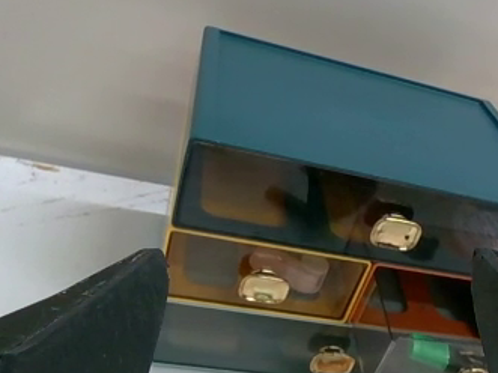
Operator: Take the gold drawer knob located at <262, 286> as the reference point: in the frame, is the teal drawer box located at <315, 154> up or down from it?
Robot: Up.
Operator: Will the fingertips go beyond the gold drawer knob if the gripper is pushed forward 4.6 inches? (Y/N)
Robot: N.
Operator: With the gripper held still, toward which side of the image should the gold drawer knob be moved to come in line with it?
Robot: Right.
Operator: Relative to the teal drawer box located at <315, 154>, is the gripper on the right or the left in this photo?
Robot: Right.
